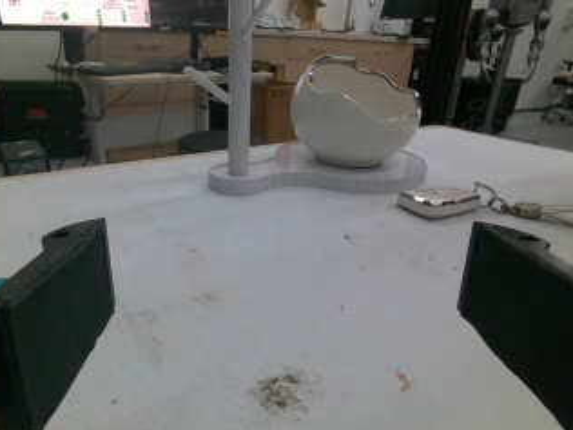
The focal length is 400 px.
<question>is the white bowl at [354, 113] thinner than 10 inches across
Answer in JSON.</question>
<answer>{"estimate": true}</answer>
